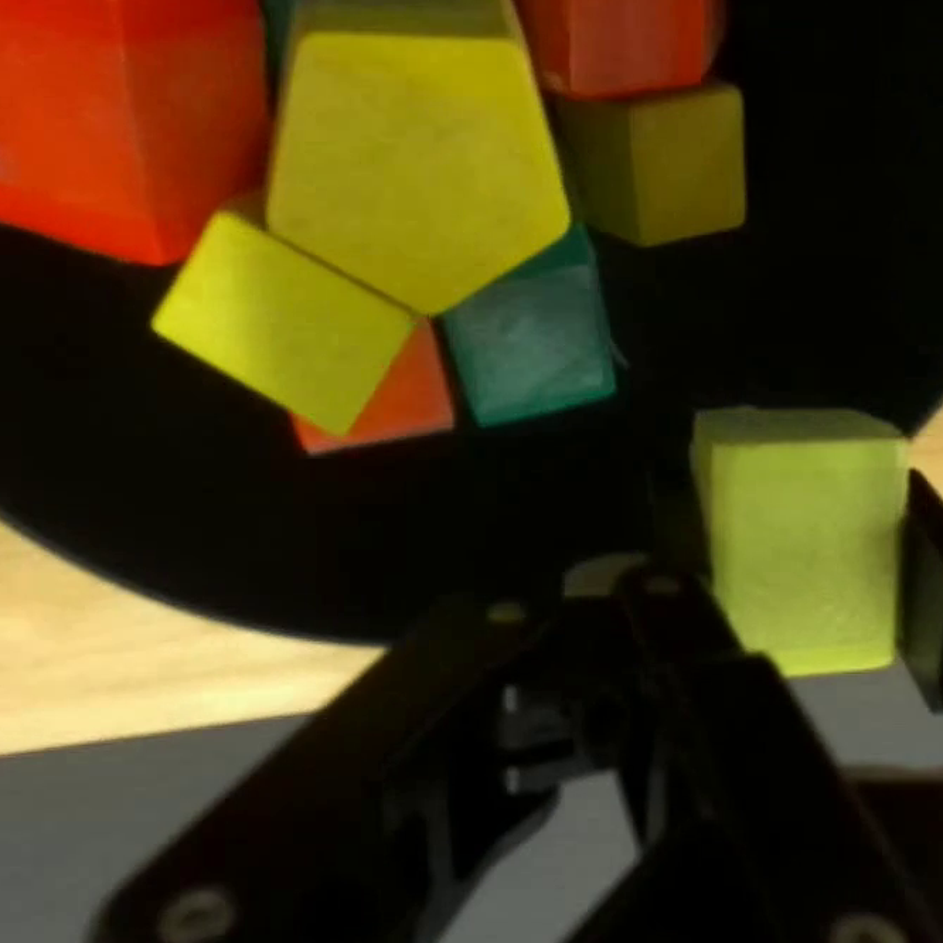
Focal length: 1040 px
Q1. From the camera, how far is the teal block at (541, 341)? [cm] Number only.
A1. 17.6

Q2. Point to a red-orange block, then give the depth in cm.
A2. (108, 108), 13.8 cm

Q3. Point to the yellow five-sided block, then give the depth in cm.
A3. (421, 170), 12.6 cm

Q4. At which pixel can you see a small yellow block, and how far away, in cm?
A4. (276, 322), 13.3 cm

